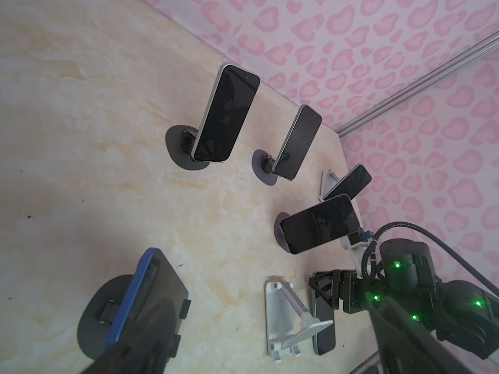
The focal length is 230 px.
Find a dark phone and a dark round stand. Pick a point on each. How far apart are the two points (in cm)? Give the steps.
Dark phone: pixel (329, 220), depth ~ 44.5 cm
Dark round stand: pixel (179, 138), depth ~ 40.3 cm
Difference in the image plane ~ 30.9 cm
Depth difference = 44.5 - 40.3 = 4.2 cm
Straight-line distance = sqrt(difference in the image plane**2 + depth difference**2) = sqrt(30.9**2 + 4.2**2) = 31.2 cm
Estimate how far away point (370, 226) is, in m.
0.874
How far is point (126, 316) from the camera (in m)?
0.157
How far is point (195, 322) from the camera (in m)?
0.319
